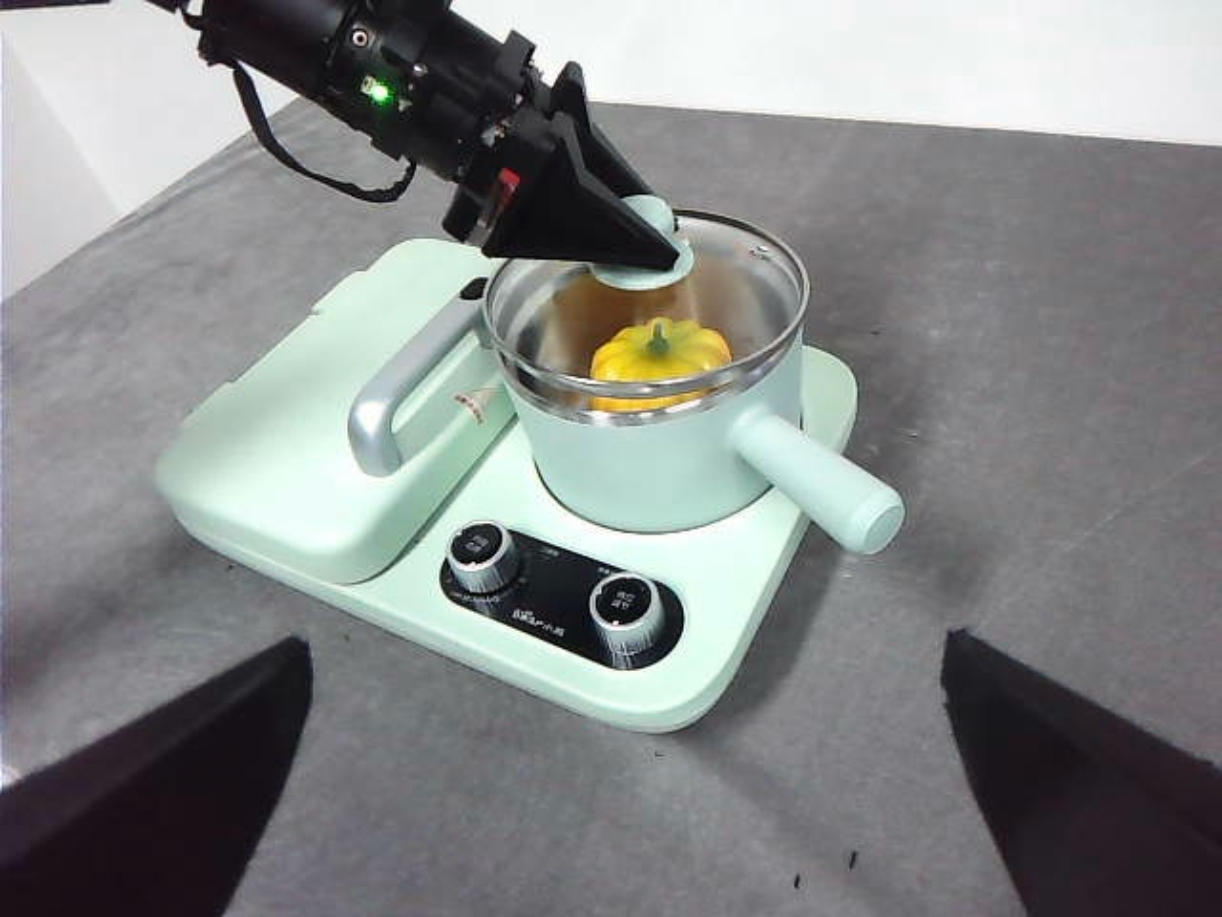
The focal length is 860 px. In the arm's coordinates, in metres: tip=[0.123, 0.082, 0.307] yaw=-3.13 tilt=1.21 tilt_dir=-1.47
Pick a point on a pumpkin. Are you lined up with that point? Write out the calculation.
Pumpkin: pixel (663, 348)
Where the gripper would land if lowered vertically: below the picture
Error right in the picture ≈ -0.016 m
Error up in the picture ≈ 0.303 m
Picture right, in the arm's axes = (cos(yaw), sin(yaw)) = (cos(-3.13), sin(-3.13)) = (-1.000, -0.012)
Picture up, in the arm's axes = (-sin(yaw), cos(yaw)) = (0.012, -1.000)
Move = error right × picture right + error up × picture up = -0.016 × (-1.000, -0.012) + 0.303 × (0.012, -1.000) = (0.020, -0.303) m
Goal = tip + move = (0.123, 0.082) + (0.020, -0.303) = (0.143, -0.221) m
Distance to move = √(0.020² + (-0.303)²) = 0.304 m
Lined up (within 0.02 m)? 0.304 ≥ 0.02, so no
